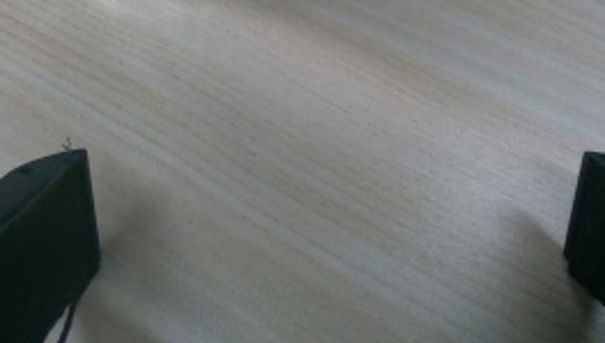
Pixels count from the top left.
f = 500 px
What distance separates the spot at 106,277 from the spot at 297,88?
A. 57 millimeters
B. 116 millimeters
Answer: A
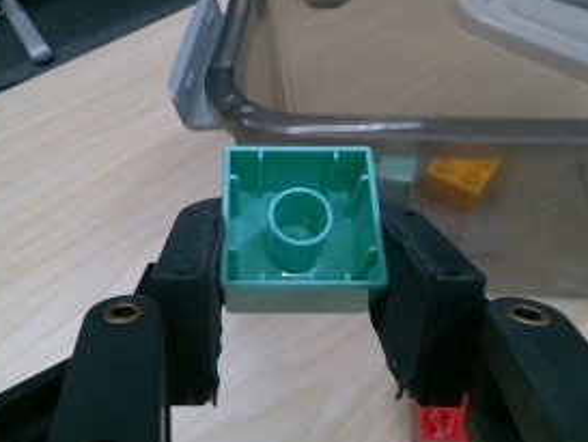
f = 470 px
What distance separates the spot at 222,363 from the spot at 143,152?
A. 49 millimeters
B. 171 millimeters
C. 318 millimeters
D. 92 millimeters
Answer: B
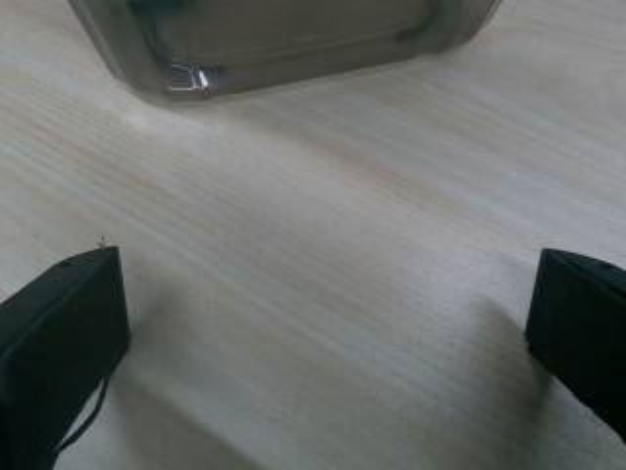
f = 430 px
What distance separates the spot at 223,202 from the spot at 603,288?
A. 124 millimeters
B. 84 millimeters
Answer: B
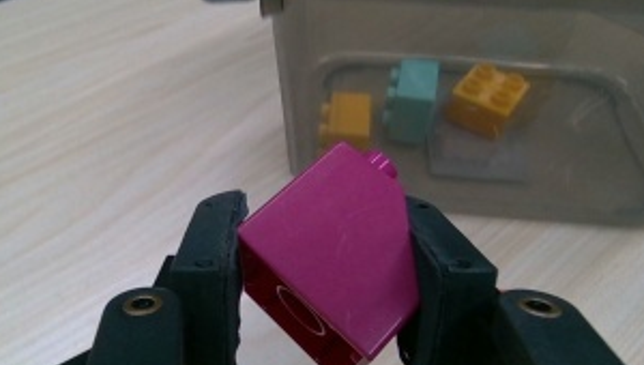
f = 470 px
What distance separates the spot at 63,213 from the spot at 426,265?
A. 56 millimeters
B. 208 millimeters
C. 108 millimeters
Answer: B
